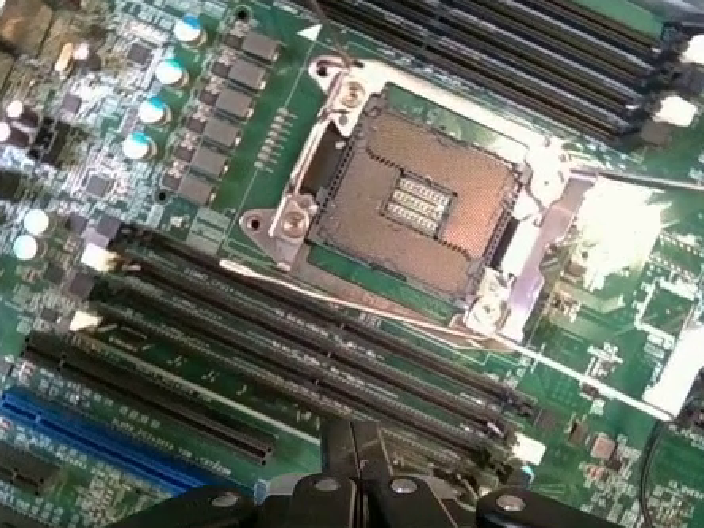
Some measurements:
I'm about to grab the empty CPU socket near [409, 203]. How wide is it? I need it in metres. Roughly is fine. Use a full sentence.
The estimated width of the empty CPU socket near [409, 203] is 0.06 metres.
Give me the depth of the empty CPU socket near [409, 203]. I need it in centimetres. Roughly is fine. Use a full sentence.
From the lens, the empty CPU socket near [409, 203] is about 21 centimetres away.
